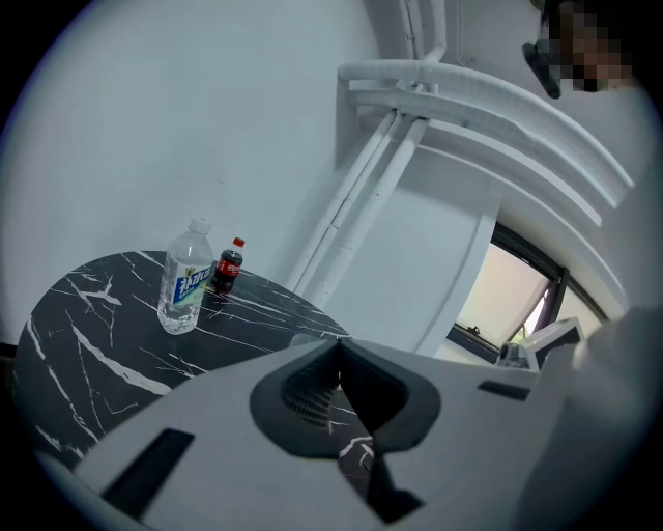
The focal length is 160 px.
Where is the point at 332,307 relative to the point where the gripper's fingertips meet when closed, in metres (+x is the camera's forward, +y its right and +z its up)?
(0.817, -0.015, -0.209)

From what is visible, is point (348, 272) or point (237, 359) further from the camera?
point (348, 272)

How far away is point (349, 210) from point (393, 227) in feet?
0.962

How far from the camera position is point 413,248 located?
0.814m

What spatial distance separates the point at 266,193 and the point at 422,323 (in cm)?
108.1

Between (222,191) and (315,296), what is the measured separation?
644 mm

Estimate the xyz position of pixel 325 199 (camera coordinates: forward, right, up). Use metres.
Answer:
(1.014, -0.050, 0.440)

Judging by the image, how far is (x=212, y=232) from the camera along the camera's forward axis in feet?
2.017

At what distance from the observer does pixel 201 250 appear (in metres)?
0.190

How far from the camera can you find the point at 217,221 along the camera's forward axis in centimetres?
60.8

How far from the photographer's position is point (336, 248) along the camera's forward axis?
757 millimetres

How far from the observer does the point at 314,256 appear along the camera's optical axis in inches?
31.28

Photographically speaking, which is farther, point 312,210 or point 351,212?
point 312,210

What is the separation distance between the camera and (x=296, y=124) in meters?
0.654

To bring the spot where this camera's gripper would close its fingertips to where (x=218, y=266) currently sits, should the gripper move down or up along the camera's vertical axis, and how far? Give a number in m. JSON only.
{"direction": "up", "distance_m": 0.049}

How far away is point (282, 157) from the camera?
2.320 ft

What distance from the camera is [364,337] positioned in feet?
2.749

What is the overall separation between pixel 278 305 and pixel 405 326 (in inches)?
26.18

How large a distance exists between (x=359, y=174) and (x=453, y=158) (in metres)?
0.699

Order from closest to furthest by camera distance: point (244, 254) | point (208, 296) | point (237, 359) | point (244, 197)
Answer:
point (237, 359) < point (208, 296) < point (244, 197) < point (244, 254)

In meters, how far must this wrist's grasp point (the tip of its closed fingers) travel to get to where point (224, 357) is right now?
0.248

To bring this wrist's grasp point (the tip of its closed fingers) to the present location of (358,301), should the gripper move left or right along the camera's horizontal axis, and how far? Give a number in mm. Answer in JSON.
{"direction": "right", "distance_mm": 140}

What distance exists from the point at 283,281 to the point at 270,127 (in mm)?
835

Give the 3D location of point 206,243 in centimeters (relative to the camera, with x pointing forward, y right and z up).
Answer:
(20.3, -19.7, 3.3)

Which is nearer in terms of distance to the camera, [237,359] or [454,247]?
[237,359]

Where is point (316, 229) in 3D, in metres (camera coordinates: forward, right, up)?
(0.807, -0.088, 0.183)

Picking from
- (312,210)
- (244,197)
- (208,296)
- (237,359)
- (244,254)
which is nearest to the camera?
(237,359)
